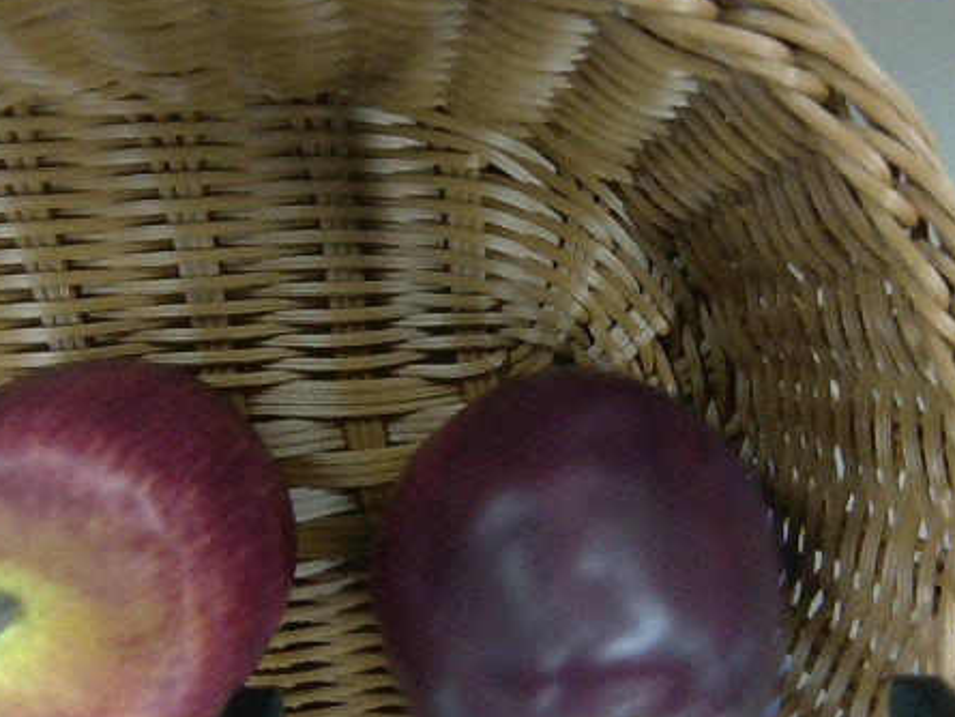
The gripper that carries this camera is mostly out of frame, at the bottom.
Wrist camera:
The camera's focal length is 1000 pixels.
the red apple at [61, 587] lateral position vs fingertips ... 85 mm to the left
the red apple at [61, 587] depth ... 163 mm
